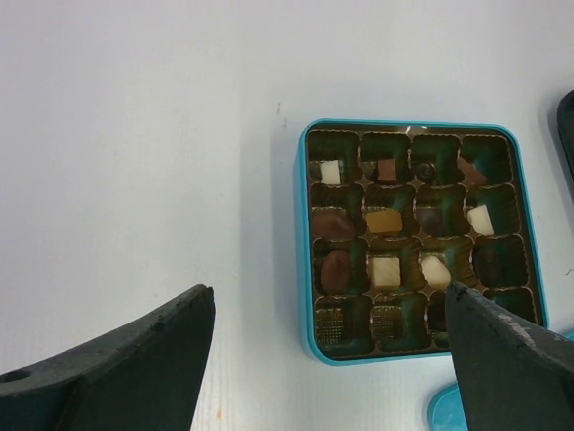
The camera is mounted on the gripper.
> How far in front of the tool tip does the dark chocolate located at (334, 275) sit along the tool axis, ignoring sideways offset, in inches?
~4.3 in
